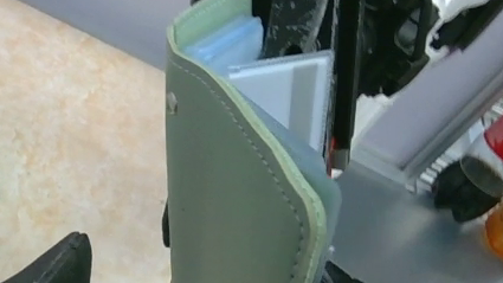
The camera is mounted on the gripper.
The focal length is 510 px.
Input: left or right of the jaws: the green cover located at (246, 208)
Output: Right, judging by the image.
